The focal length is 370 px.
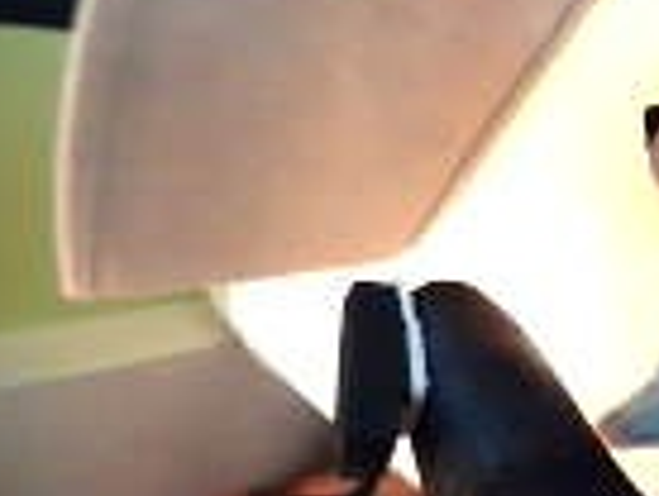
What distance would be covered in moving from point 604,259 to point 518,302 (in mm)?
54

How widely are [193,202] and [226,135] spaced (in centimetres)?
2.9

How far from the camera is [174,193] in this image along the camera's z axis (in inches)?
4.81

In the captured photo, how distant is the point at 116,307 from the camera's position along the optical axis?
1.449 ft

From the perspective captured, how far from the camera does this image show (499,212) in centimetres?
19.4

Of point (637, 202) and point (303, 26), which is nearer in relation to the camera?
point (303, 26)

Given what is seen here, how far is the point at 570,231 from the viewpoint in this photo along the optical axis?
0.17 m

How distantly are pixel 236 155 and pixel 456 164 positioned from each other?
124 mm

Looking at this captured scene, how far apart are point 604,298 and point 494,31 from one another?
14.2 cm

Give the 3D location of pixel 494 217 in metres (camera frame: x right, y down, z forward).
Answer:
(0.093, -0.016, 0.197)

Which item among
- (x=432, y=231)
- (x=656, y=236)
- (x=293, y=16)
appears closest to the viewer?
(x=293, y=16)

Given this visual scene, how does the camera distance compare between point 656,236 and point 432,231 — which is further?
point 432,231

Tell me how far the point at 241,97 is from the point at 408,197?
0.11 m

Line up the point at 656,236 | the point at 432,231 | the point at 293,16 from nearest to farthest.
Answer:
the point at 293,16 < the point at 656,236 < the point at 432,231

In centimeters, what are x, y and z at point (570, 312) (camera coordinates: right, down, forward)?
(12.3, 3.9, 17.0)

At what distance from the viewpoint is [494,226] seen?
197 millimetres

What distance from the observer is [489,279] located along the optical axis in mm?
203

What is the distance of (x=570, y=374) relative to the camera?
172mm

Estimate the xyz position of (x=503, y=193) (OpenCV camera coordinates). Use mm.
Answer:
(97, -29, 191)

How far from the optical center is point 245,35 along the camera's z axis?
0.09 meters

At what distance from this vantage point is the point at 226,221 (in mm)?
144

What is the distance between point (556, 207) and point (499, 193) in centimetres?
3.4

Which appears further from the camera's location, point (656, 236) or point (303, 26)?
point (656, 236)
